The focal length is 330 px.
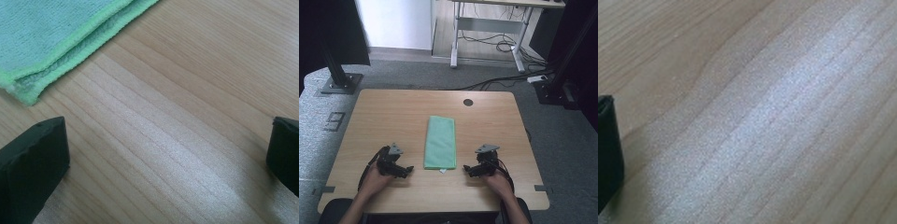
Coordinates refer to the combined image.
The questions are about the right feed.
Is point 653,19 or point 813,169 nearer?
point 813,169

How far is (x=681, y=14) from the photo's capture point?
0.388 ft

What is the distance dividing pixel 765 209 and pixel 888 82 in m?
0.056

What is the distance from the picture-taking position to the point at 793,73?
0.108 m

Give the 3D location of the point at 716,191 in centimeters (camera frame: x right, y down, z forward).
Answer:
(-0.8, 2.2, 9.4)

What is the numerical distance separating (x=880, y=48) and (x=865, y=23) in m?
0.011

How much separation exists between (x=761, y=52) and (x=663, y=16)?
0.123ft

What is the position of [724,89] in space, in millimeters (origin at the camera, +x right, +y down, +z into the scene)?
(-7, -7, 106)

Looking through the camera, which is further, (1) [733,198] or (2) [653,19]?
(2) [653,19]

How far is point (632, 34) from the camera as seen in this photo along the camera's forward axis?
11.6cm

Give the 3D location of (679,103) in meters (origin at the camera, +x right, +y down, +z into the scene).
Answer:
(-0.021, -0.003, 0.105)

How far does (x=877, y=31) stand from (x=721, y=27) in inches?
2.13

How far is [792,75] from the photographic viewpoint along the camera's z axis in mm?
107

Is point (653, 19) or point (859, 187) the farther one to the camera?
point (653, 19)

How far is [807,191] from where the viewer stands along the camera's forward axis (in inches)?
3.67

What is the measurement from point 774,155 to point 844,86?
3.2 cm

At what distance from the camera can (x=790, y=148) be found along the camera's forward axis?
0.322ft

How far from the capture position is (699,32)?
0.115 m

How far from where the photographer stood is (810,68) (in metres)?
0.108

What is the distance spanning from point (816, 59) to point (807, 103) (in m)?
0.017

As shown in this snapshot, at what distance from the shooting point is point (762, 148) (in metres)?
0.098
